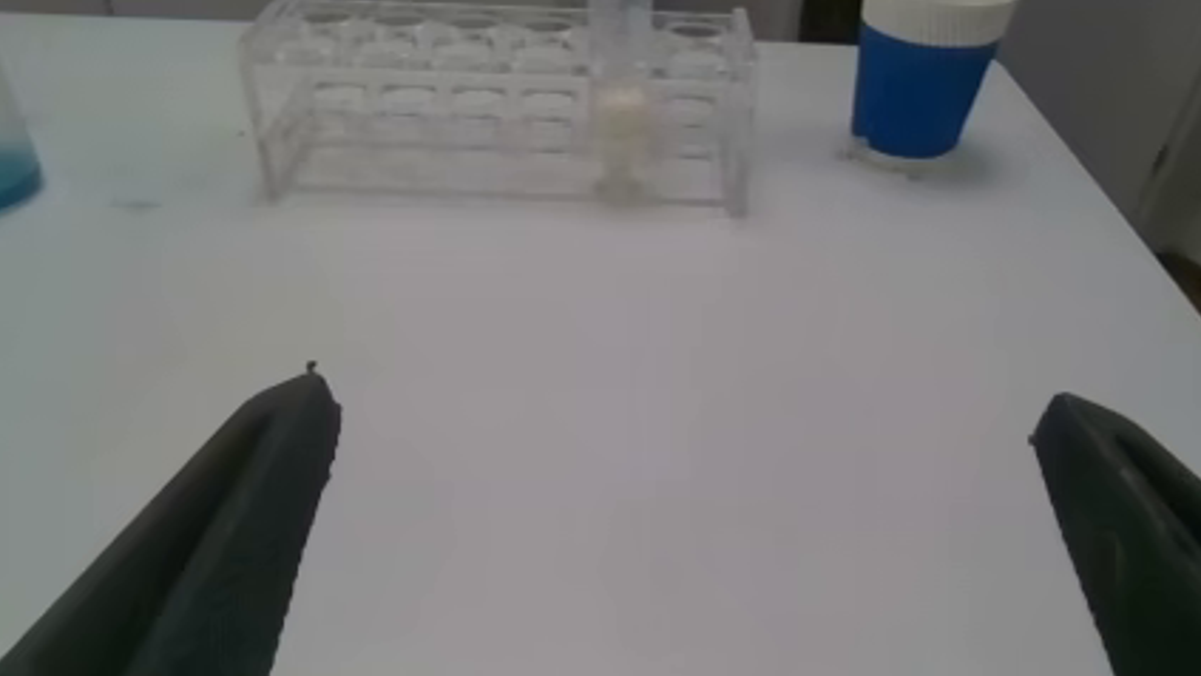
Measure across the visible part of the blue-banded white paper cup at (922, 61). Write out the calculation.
Real size ≈ 6.1 cm
Edge pixels: (861, 56), (986, 67)
Size in pixels = √((986 - 861)² + (67 - 56)²) = 125 px
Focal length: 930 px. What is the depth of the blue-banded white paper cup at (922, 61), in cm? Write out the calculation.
Depth = focal length · real size / size in pixels = 930 · 6.1 / 125 = 45.4 cm
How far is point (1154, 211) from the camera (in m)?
1.548
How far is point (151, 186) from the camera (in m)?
0.464
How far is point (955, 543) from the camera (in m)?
0.301
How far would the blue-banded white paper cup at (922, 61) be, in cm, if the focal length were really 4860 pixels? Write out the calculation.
Depth = focal length · real size / size in pixels = 4860 · 6.1 / 125 = 237.2 cm
